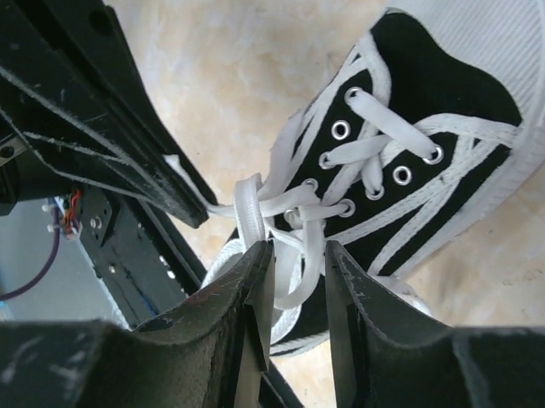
1. Is the shoe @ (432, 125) still farther away than 9 centimetres along the line the tool tip is pointing? Return a boolean.
false
2. Gripper aimed at the shoe, within 4 centimetres? Return a boolean.
false
